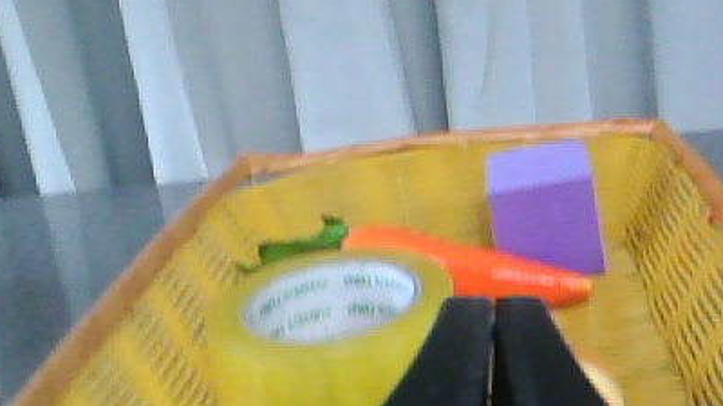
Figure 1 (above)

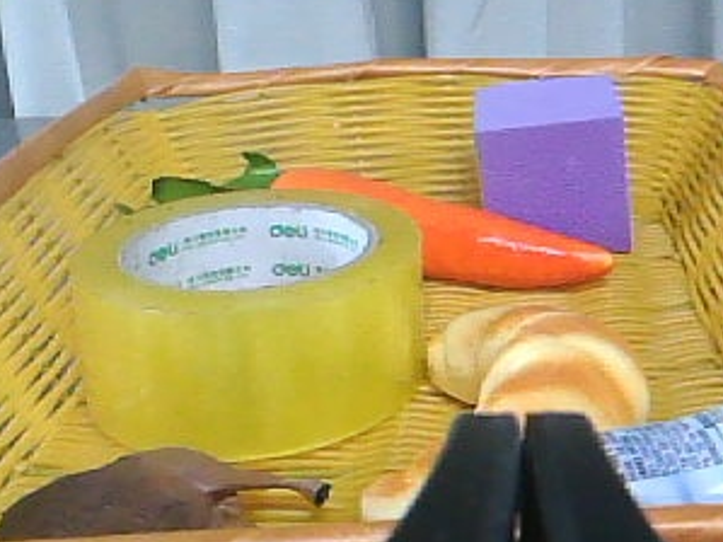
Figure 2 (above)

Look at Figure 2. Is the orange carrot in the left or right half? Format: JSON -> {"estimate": "right"}
